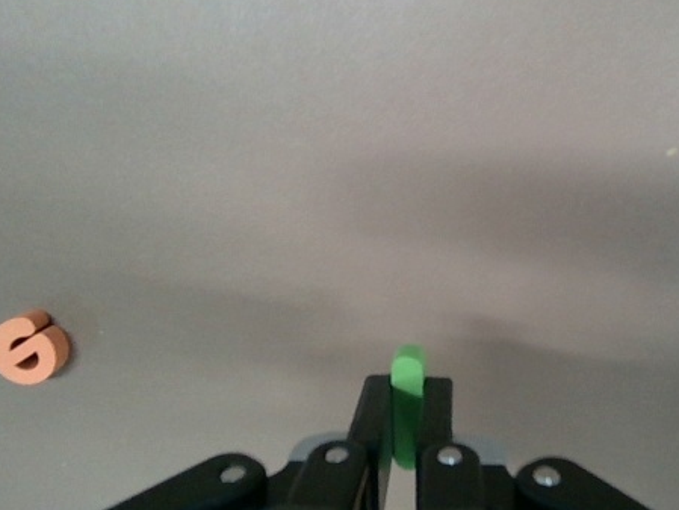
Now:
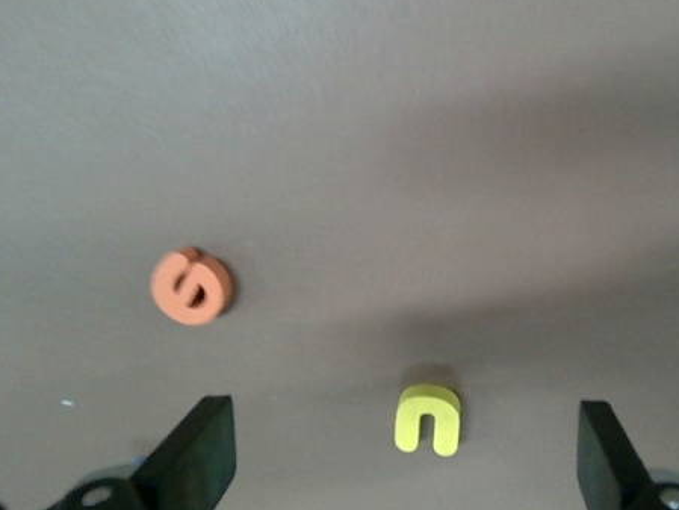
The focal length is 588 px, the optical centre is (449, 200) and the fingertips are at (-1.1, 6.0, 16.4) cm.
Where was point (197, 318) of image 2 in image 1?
[26, 378]
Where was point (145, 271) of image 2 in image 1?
out of view
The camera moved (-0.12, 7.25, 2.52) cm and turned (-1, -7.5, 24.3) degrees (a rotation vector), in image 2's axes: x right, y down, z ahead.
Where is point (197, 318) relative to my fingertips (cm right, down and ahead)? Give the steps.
Match in image 1: (26, 378)
Lens distortion: small
With the camera's turn undone = (26, 378) rotated by (1, 7.5, -24.3) degrees = (230, 486)
Parallax in y = 486 - 318 = 168 px
Pixels from centre = 486 - 200 = 286 px
Depth = (focal length * move down - pixels from centre * move ahead) / parallax = (588 * 7.25 - 286 * 2.52) / 168 = (4263 - 720.72) / 168 = 3542.28 / 168 = 21.1 cm
Right of the camera = (x - centre x) * depth / focal length = (197 - 449) * 21.1 / 588 = -9.0 cm
Down from the camera = (y - centre y) * depth / focal length = (318 - 200) * 21.1 / 588 = 4.2 cm
From the fingertips = (right, down, depth) - fingertips = (-9.0, 4.2, 21.1) - (-1.1, 6.0, 16.4) = (-7.9, -1.8, 4.7) cm
Between the fingers? no
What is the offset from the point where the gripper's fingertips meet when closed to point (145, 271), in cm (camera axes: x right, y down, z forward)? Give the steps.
Match in image 1: out of view, so can't triangulate
Depth by eye: about 21.2 cm
Right of the camera = (x - centre x) * depth / focal length = (145 - 449) * 21.2 / 588 = -11.0 cm
Down from the camera = (y - centre y) * depth / focal length = (271 - 200) * 21.2 / 588 = 2.6 cm
From the fingertips = (right, down, depth) - fingertips = (-11.0, 2.6, 21.2) - (-1.1, 6.0, 16.4) = (-9.9, -3.4, 4.8) cm
Between the fingers? no
